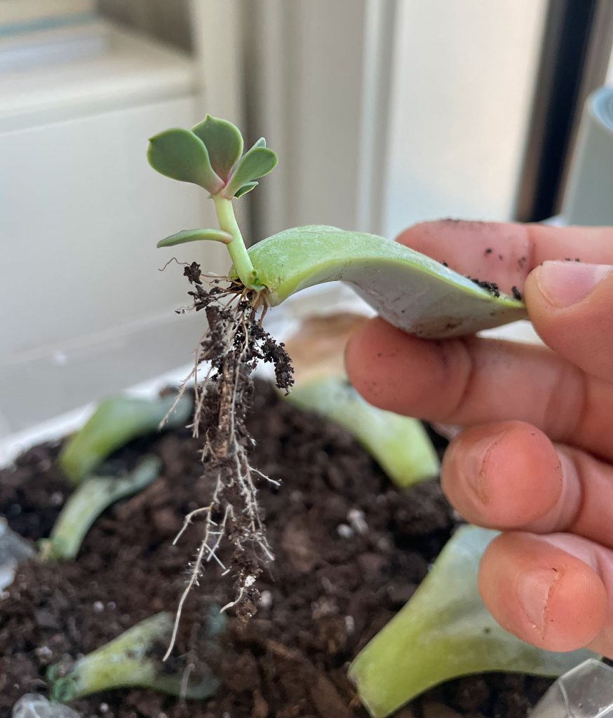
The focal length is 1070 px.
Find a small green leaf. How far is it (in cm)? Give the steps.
Pixel: (372, 428)
Endpoints: (305, 382), (437, 474)
Span in the image = sqrt((437 - 305)^2 + (474 - 382)^2) = 161 px
Physical span ≈ 3.4 cm
Depth = focal length * physical span / span in the image = 1070 * 3.4 / 161 = 22.6 cm
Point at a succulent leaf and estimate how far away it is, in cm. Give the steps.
Pixel: (118, 430)
Endpoints: (59, 461), (186, 394)
Span in the image = sqrt((186 - 59)^2 + (461 - 394)^2) = 144 px
Physical span ≈ 3.0 cm
Depth = focal length * physical span / span in the image = 1070 * 3.0 / 144 = 22.3 cm
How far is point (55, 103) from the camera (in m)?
0.240
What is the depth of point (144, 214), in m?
0.272
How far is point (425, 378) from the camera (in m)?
0.180
